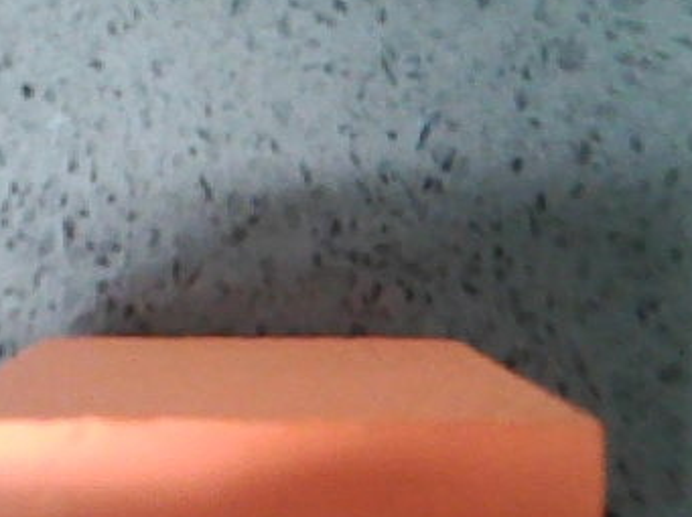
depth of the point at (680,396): 15.6 cm
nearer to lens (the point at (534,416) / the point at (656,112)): the point at (534,416)
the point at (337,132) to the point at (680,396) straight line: 6.5 cm
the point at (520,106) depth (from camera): 15.0 cm
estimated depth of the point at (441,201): 15.0 cm
